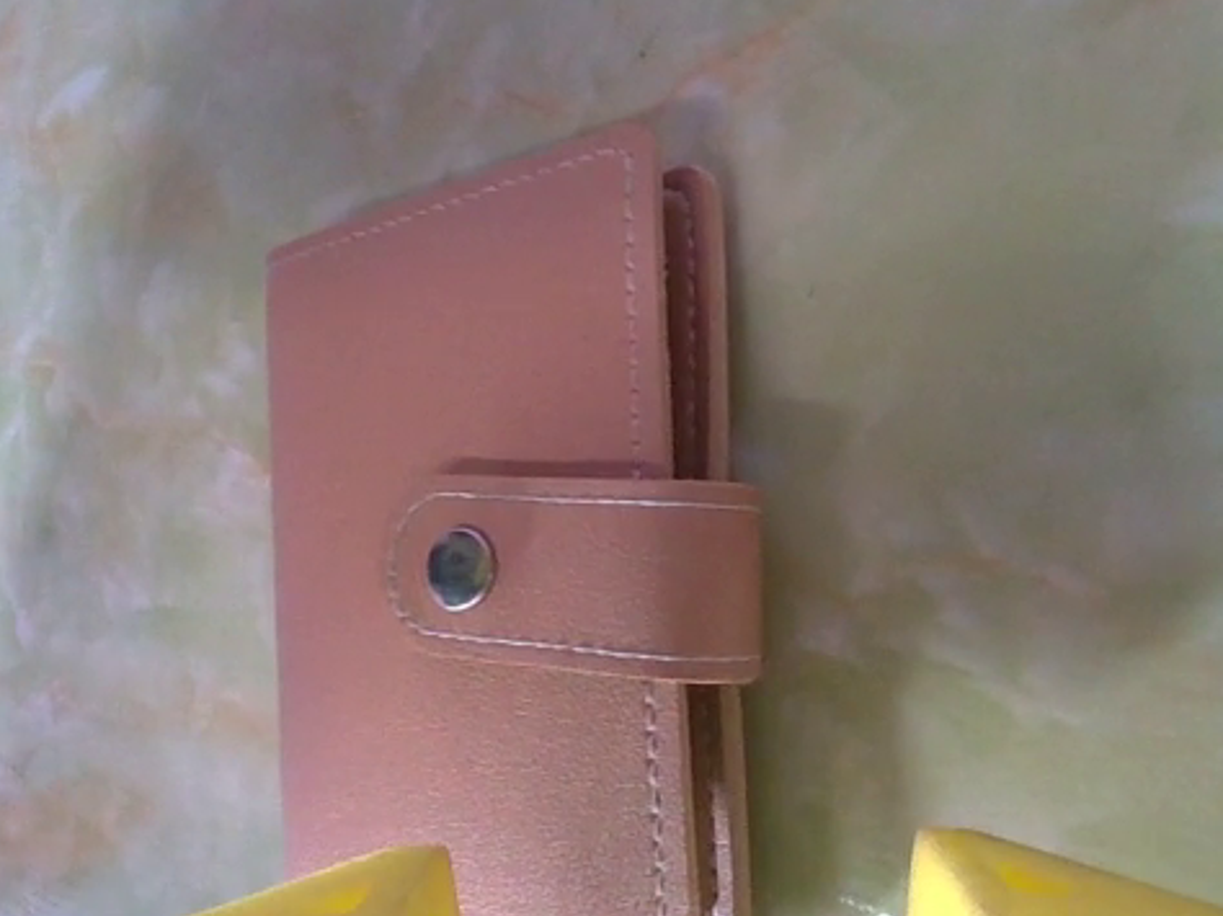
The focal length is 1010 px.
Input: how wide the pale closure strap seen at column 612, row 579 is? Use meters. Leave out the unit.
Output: 0.022
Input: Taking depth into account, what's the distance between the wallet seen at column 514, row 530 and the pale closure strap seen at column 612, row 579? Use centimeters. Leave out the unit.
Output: 1.4
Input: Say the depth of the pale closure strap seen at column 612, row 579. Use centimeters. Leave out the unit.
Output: 11.1
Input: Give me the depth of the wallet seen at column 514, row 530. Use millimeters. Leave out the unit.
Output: 118
